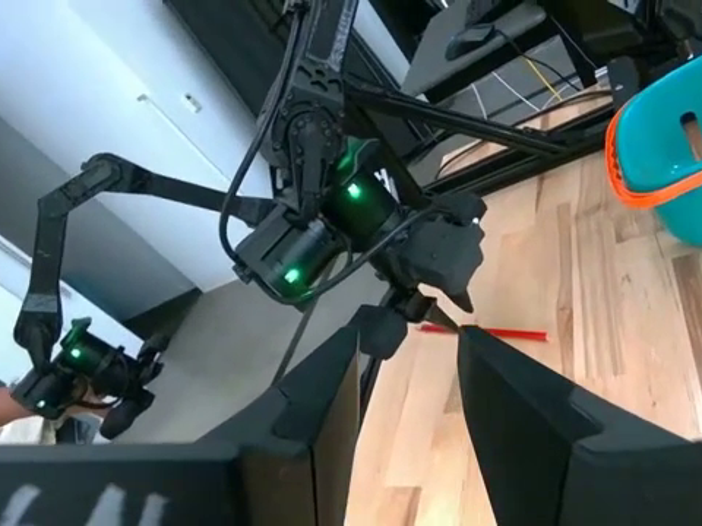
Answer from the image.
### Guess how far the spot at pixel (699, 193) is from the lens.
[A] 348 mm
[B] 728 mm
[A]

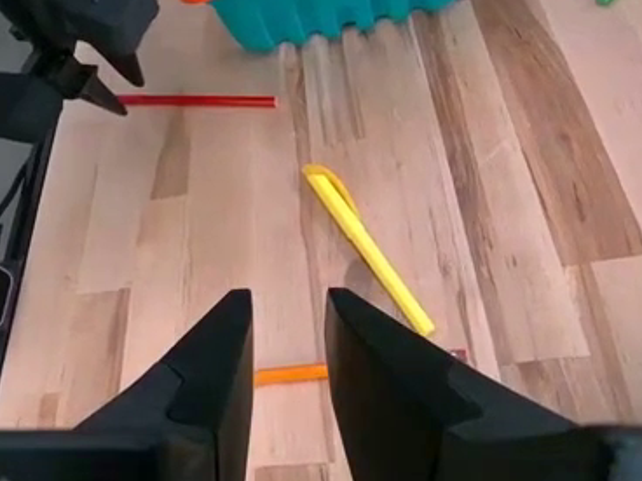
### Guess how far the spot at pixel (585, 129) is from the lens.
[A] 670 mm
[B] 201 mm
[C] 367 mm
[C]

